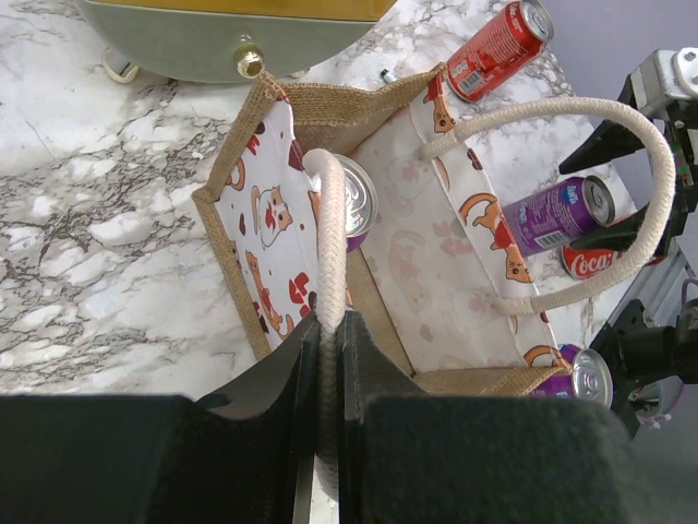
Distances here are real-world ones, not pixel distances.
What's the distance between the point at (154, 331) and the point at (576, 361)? That's roughly 32.2 cm.
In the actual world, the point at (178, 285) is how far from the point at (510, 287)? 23.1 cm
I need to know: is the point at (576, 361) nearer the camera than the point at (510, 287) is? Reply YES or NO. NO
